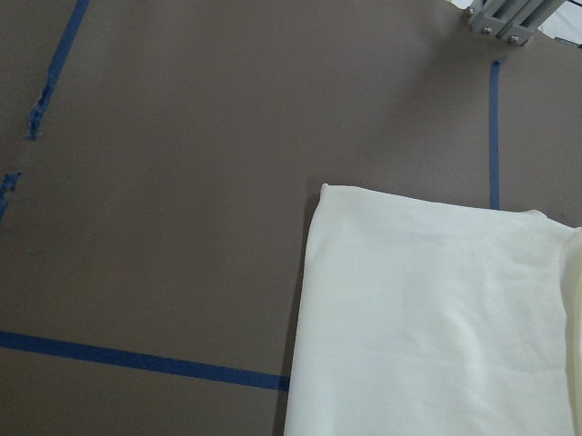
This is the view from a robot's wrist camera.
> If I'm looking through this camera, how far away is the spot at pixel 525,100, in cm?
44.0 cm.
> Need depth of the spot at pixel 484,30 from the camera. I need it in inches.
17.3 in.
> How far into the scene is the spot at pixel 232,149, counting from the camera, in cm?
35.5 cm.
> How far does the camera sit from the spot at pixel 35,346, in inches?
11.1 in.
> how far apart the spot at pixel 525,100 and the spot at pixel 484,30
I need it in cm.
8.5 cm.
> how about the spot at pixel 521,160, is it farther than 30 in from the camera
No.
